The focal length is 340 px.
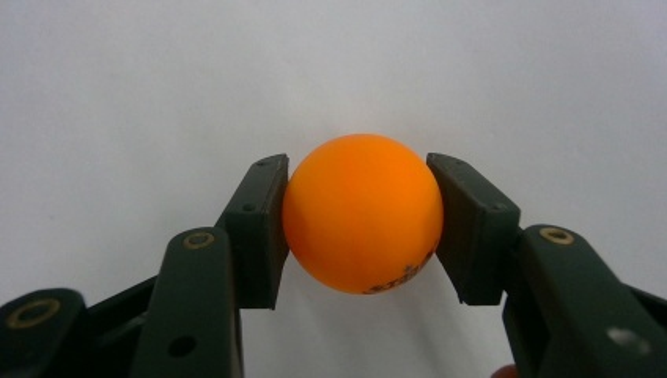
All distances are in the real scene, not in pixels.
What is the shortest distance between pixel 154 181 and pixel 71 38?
7.1 cm

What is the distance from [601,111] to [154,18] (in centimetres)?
17.3

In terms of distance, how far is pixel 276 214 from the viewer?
85mm

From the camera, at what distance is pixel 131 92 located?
0.136 meters

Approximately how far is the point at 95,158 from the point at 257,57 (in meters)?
0.076

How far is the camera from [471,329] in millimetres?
119

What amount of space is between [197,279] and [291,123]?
80 millimetres

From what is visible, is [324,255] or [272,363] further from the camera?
[272,363]

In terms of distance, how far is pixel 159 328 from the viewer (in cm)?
5.1

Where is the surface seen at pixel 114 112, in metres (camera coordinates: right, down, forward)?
(-0.087, -0.031, 0.136)

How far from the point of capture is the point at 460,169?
92 millimetres

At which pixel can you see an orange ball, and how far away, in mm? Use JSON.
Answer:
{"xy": [362, 222], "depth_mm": 80}

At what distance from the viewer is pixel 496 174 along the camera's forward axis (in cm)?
12.1

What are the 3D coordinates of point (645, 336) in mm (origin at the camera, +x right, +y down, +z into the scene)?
(45, 21, 49)

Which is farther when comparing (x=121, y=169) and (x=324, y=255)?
(x=121, y=169)

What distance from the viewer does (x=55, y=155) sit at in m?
0.136

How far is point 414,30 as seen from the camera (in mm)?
128

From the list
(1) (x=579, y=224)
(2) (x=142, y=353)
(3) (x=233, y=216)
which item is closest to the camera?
(2) (x=142, y=353)
